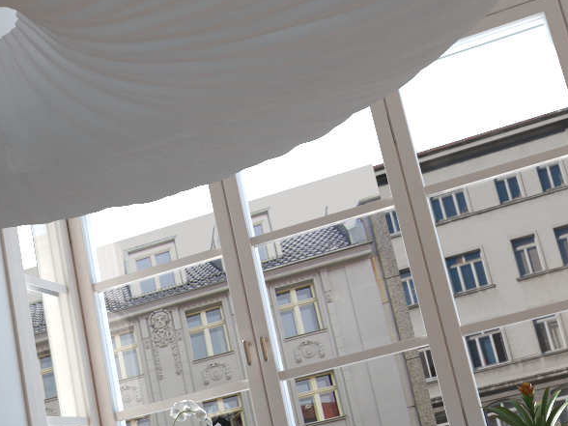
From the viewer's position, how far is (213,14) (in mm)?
861

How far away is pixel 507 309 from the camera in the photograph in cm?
5671

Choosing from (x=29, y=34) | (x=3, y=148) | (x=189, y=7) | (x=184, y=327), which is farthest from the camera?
(x=184, y=327)

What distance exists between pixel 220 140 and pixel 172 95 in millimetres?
167

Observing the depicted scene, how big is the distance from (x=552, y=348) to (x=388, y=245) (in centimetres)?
1293

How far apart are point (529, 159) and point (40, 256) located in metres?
36.2

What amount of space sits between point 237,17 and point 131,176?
405mm

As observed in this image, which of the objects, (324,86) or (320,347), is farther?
(320,347)

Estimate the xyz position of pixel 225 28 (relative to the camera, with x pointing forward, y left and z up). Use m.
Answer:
(0.89, 0.06, 0.19)

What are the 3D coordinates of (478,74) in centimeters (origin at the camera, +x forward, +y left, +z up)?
(2793, -623, 438)

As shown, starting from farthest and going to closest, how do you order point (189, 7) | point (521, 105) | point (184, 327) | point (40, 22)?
point (184, 327) → point (521, 105) → point (40, 22) → point (189, 7)

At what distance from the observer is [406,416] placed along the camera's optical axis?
188ft

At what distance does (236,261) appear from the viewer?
3.29m

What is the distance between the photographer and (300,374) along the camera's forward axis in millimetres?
3123

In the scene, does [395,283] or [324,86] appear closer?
[324,86]

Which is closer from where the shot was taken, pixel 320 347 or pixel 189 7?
pixel 189 7

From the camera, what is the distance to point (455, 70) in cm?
2824

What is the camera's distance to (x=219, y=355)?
2470 inches

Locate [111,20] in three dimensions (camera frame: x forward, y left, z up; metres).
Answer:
(0.85, 0.17, 0.18)

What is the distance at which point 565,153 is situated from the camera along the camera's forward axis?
9.98 ft

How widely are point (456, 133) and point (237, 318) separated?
85.1 feet

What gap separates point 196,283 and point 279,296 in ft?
21.7

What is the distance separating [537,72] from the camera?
27.1 metres
